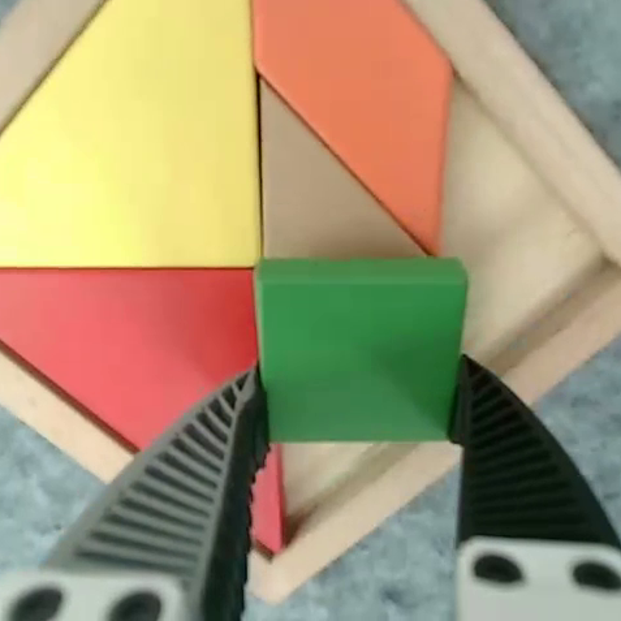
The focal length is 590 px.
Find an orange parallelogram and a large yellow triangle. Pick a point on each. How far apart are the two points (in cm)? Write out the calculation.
Orange parallelogram: pixel (350, 99), depth ~ 10.5 cm
Large yellow triangle: pixel (129, 154), depth ~ 10.7 cm
Gap across the image ~ 4.1 cm
Depth gap = 10.7 - 10.5 = 0.2 cm
Total distance = sqrt(gap across the image**2 + depth gap**2) = sqrt(4.1**2 + 0.2**2) = 4.1 cm
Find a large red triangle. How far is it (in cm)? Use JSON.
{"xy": [104, 333], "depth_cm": 12.0}
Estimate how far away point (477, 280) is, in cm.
12.1
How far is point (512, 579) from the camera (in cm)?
7.3
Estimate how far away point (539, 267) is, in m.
0.119
